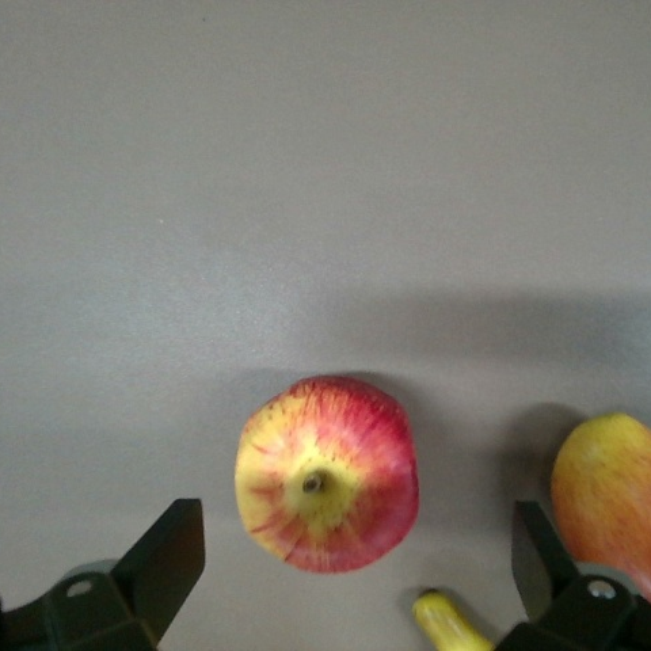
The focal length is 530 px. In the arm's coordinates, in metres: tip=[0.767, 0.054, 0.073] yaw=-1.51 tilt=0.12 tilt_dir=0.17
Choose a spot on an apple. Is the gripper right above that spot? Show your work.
Apple: pixel (327, 488)
Spot straight below the gripper: (361, 514)
Gap right in the picture ≈ -0.011 m
Gap up in the picture ≈ 0.009 m
Picture right, in the arm's axes = (cos(yaw), sin(yaw)) = (cos(-1.51), sin(-1.51)) = (0.061, -0.998)
Picture up, in the arm's axes = (-sin(yaw), cos(yaw)) = (0.998, 0.061)
Move = gap right × picture right + gap up × picture up = -0.011 × (0.061, -0.998) + 0.009 × (0.998, 0.061) = (0.008, 0.012) m
Target = tip + move = (0.767, 0.054) + (0.008, 0.012) = (0.775, 0.066) m
Distance to move = √(0.008² + 0.012²) = 0.014 m
Lined up (within 0.02 m)? 0.014 < 0.02, so yes
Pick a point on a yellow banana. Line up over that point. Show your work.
Yellow banana: pixel (438, 617)
Spot straight below the gripper: (361, 514)
Gap right in the picture ≈ 0.029 m
Gap up in the picture ≈ -0.062 m
Picture right, in the arm's axes = (cos(yaw), sin(yaw)) = (cos(-1.51), sin(-1.51)) = (0.061, -0.998)
Picture up, in the arm's axes = (-sin(yaw), cos(yaw)) = (0.998, 0.061)
Move = gap right × picture right + gap up × picture up = 0.029 × (0.061, -0.998) + (-0.062) × (0.998, 0.061) = (-0.060, -0.033) m
Target = tip + move = (0.767, 0.054) + (-0.060, -0.033) = (0.707, 0.021) m
Distance to move = √((-0.060)² + (-0.033)²) = 0.068 m
Already lined up (within 0.02 m)? 0.068 ≥ 0.02, so no
